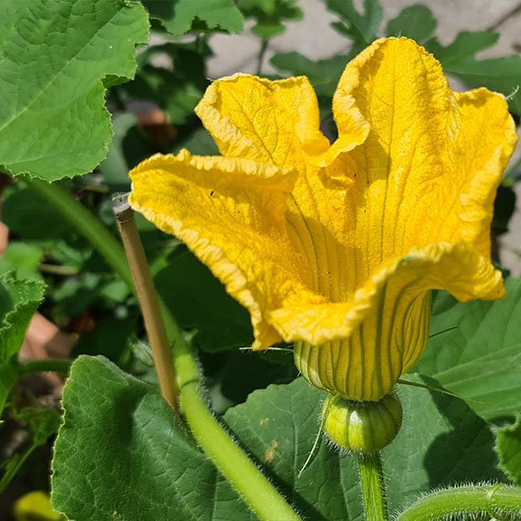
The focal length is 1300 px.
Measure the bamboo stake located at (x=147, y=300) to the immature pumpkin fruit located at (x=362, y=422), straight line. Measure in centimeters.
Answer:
About 11 cm
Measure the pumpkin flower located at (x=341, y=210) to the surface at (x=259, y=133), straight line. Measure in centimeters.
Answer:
About 5 cm
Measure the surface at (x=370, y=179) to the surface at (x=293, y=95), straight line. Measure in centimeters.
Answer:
About 5 cm
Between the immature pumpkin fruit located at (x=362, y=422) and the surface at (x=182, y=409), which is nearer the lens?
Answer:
The immature pumpkin fruit located at (x=362, y=422)
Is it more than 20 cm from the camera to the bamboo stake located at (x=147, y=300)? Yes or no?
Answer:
Yes
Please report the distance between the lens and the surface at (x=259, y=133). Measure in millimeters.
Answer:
About 496 mm
